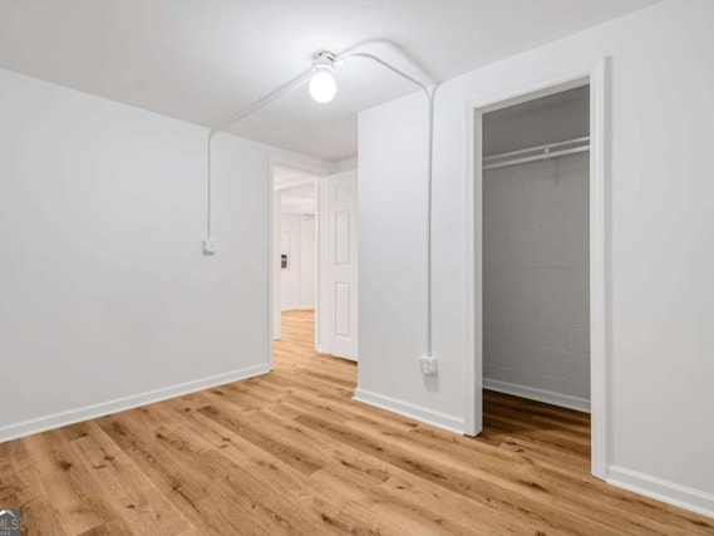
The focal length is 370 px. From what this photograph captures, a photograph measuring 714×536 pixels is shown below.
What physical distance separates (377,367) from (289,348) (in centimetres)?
225

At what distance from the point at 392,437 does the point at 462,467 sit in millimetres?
489

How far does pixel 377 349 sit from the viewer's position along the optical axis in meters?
2.93

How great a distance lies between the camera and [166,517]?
5.16 ft

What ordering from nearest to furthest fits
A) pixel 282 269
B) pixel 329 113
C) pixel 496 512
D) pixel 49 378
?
pixel 496 512 → pixel 49 378 → pixel 329 113 → pixel 282 269

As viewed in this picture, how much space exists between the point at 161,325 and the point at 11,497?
57.5 inches

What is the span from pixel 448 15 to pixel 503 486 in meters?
2.34

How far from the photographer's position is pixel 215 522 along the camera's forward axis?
5.08 ft

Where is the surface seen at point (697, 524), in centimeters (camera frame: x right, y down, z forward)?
(142, 107, 161)

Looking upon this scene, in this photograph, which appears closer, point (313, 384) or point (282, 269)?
point (313, 384)

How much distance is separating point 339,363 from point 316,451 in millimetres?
1990

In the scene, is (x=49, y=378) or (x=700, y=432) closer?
(x=700, y=432)

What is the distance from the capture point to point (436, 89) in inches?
102

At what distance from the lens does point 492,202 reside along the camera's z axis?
3.39m

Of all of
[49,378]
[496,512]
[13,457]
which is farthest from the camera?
[49,378]

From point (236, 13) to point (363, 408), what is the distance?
263 centimetres

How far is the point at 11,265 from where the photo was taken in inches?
89.0

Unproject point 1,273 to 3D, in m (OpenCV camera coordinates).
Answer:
(-2.23, 0.03, 2.23)

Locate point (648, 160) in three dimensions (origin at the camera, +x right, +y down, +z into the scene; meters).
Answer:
(1.38, -0.51, 1.83)

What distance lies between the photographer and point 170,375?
3.05m

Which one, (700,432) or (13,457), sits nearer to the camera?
(700,432)

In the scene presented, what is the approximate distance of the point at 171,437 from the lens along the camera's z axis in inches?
90.9

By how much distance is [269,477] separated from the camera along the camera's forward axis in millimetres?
1887
